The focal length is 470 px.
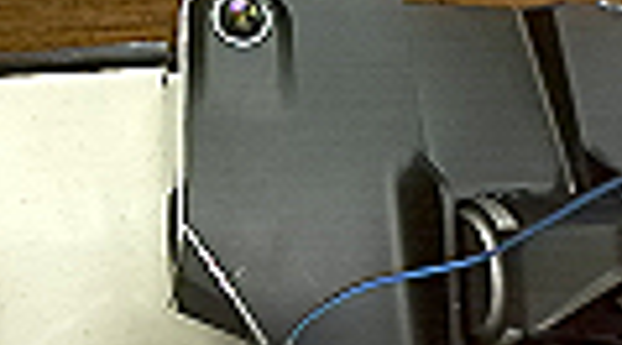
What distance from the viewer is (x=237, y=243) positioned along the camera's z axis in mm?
412

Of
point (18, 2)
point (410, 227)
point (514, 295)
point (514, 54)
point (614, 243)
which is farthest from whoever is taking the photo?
point (18, 2)

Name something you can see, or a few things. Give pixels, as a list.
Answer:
- blue cable [446,269]

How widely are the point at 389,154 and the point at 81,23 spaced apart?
20.72 inches

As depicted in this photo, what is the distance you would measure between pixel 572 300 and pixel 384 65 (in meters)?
0.271

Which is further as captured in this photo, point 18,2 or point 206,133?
point 18,2

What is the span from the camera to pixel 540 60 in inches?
21.48

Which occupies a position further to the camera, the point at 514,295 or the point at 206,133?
the point at 206,133

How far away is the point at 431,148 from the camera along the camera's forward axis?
485 millimetres

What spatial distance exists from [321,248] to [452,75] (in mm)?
249

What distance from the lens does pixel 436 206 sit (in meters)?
0.436

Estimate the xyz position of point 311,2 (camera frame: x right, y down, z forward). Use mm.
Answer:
(1, -167, 466)

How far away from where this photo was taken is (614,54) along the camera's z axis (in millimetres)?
536

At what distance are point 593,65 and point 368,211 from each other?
33.8 centimetres

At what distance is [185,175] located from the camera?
42.0 cm

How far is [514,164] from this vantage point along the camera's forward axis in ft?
1.672

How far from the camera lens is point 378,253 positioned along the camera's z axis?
16.56 inches

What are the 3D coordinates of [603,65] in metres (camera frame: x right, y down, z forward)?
(0.349, -0.128, 0.530)
